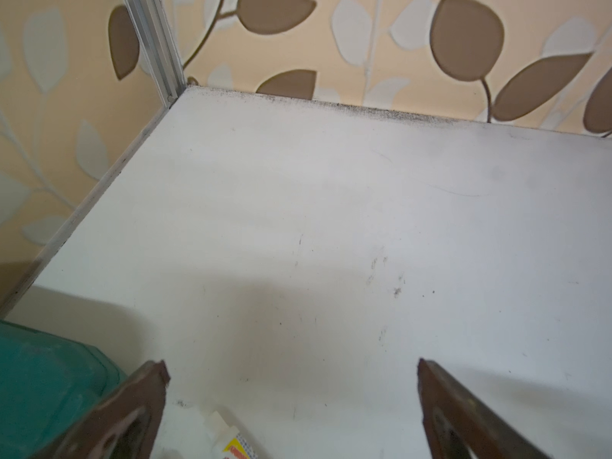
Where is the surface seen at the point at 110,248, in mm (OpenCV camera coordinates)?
(-188, 17, 233)

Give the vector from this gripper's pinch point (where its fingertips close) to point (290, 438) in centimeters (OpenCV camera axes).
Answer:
(-0.5, 7.8, 7.3)

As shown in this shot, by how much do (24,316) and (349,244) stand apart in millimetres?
282

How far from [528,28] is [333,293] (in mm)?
388

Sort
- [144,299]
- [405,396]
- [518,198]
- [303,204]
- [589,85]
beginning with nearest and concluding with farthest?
[405,396], [144,299], [303,204], [518,198], [589,85]

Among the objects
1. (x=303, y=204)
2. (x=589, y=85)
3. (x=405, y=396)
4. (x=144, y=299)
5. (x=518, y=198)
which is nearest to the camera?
(x=405, y=396)

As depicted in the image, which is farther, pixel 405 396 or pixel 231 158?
pixel 231 158

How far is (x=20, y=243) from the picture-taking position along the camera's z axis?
0.240 meters

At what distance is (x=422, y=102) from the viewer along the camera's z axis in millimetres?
403

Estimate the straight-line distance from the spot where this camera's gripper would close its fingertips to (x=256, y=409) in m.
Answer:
0.107

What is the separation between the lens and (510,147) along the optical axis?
1.187ft

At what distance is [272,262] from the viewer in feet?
0.781

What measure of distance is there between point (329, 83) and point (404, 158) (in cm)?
17.0

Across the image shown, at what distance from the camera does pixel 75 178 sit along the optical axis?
0.919 feet

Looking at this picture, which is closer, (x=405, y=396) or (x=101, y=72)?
(x=405, y=396)

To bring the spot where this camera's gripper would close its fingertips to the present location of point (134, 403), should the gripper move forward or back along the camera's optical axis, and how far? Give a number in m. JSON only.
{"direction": "back", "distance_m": 0.021}

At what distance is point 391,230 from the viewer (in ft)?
0.883

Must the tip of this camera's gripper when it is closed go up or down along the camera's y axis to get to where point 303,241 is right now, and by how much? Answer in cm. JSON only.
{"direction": "up", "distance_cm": 3.9}

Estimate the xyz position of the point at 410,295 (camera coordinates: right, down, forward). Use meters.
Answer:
(0.090, 0.054, 0.230)

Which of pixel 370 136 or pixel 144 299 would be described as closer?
pixel 144 299

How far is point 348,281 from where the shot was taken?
23.3 centimetres

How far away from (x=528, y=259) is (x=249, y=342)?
0.881 feet

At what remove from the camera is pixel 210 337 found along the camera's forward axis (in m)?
0.197

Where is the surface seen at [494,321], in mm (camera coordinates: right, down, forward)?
(155, 71, 223)

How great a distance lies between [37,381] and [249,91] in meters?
0.413

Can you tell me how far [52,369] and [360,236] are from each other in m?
0.241

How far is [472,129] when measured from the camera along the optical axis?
15.09 inches
